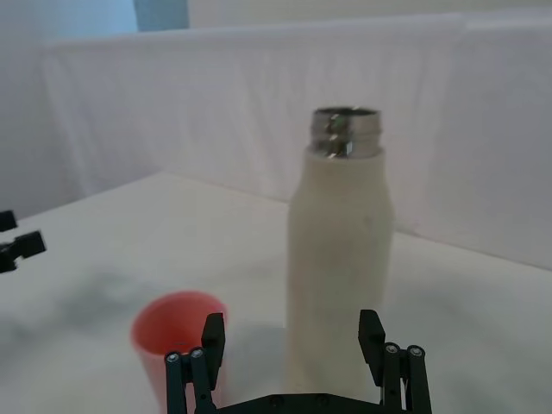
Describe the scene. A cream bottle with an open metallic neck and a pinkish-red cup stand on a white surface, with white sheeting behind them. Black gripper fingers reach in from the bottom, and another dark object shows at the left edge.
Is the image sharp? No, it's somewhat blurry.
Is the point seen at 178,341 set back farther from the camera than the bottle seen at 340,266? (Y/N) Y
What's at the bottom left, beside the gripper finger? It's a pinkish-red cup.
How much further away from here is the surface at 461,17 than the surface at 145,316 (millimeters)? 139 millimetres
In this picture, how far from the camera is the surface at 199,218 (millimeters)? 598 millimetres
